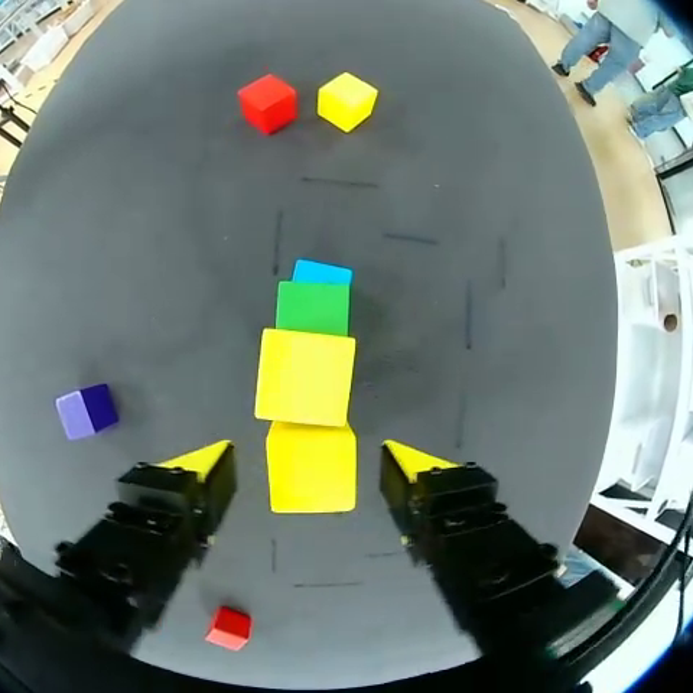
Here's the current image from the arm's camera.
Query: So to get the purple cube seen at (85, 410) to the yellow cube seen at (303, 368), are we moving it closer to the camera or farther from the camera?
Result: closer
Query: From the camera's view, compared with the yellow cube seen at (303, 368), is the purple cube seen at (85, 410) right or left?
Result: left
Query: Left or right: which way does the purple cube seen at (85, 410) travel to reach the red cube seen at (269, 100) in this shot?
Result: right
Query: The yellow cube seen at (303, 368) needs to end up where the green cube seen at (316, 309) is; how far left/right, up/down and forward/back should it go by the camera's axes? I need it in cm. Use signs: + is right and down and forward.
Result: +0.4, -2.1, +2.9
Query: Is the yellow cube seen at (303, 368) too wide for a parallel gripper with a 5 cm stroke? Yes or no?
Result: No.
